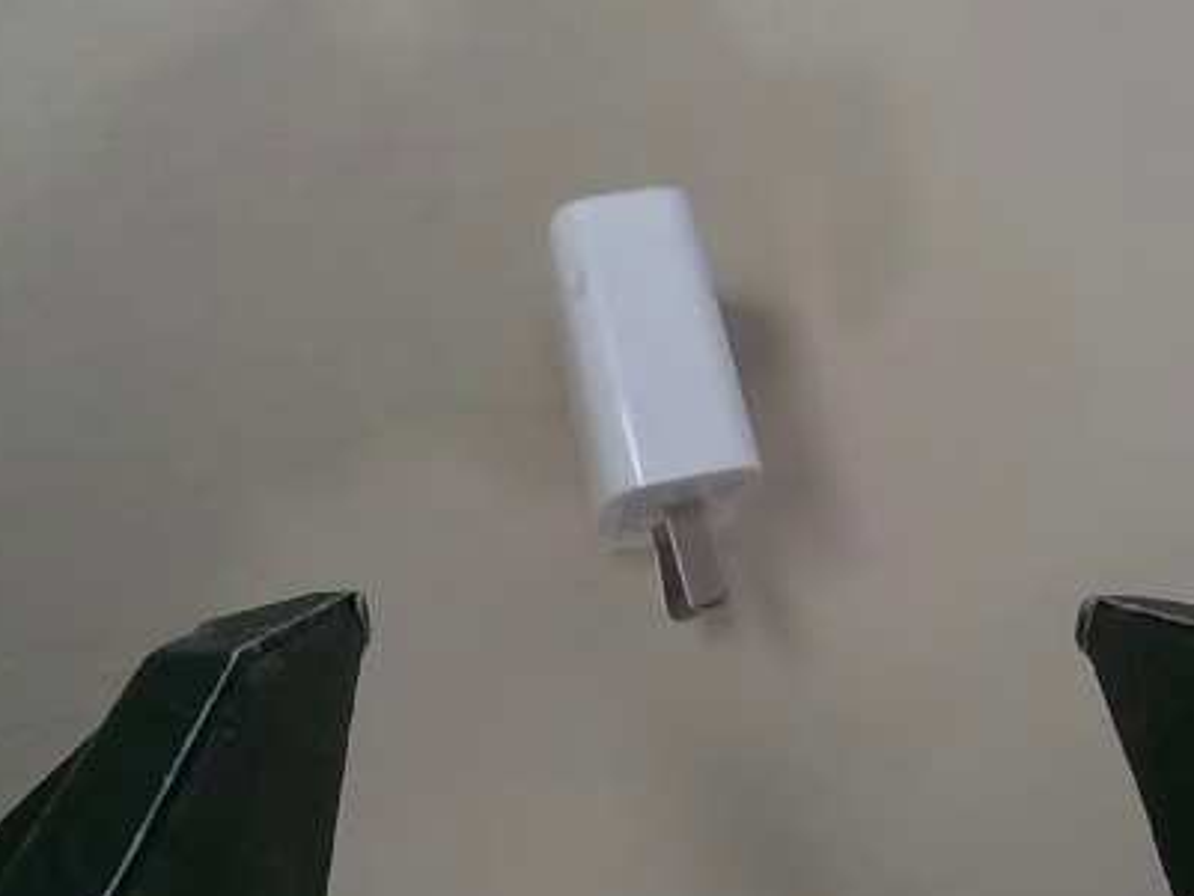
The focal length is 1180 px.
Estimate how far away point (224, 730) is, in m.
0.070
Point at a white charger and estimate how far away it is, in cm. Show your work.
Position in the image: (668, 448)
Edge pixels: (617, 195), (703, 609)
Size in pixels = √((703 − 617)² + (609 − 195)²) = 423 px
True size ≈ 6.6 cm
Depth = focal length × true size / size in pixels = 1180 × 6.6 / 423 = 18.4 cm
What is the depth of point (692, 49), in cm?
23.5
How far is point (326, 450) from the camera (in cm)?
20.1
